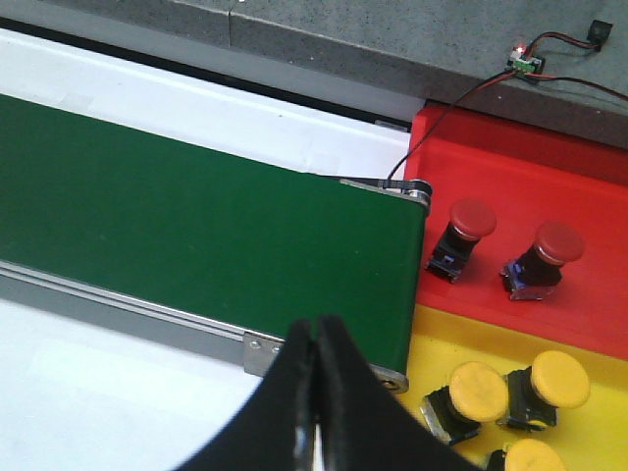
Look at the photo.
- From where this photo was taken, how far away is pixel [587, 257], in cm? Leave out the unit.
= 47
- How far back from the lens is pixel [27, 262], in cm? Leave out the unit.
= 33
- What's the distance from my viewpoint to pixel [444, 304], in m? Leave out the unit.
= 0.39
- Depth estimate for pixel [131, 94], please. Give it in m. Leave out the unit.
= 0.54
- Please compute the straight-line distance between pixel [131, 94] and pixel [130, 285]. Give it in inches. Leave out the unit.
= 12
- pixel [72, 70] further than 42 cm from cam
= Yes.
